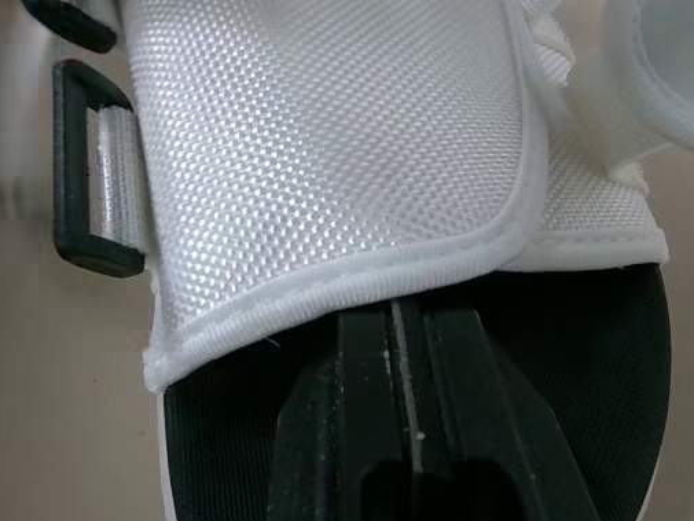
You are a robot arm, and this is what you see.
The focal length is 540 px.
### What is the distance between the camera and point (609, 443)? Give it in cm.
10.6 cm

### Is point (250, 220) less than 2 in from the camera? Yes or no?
no

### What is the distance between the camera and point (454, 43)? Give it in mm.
105 mm

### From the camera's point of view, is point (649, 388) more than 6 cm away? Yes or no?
yes

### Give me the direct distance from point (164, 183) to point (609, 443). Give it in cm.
9.8 cm

